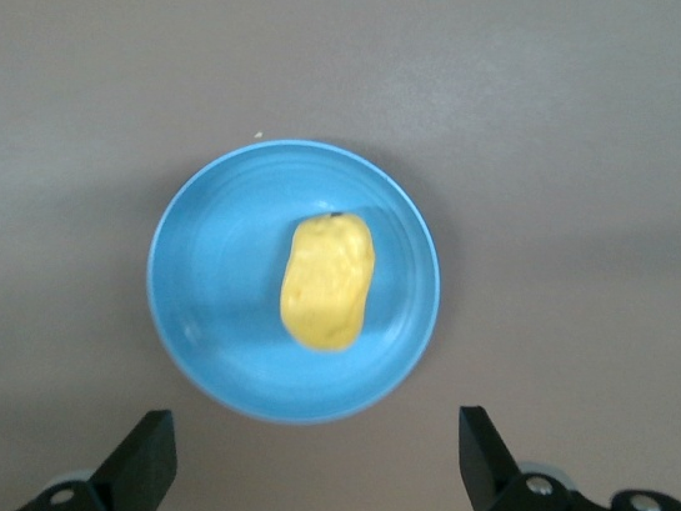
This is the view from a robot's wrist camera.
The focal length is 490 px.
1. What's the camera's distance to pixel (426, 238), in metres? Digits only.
0.326
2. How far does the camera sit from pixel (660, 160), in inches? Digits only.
12.6
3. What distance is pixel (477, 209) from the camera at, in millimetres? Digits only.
335
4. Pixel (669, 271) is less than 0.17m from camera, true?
nope
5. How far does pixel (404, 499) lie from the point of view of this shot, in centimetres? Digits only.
38.8
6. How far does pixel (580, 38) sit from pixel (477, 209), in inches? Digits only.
5.1
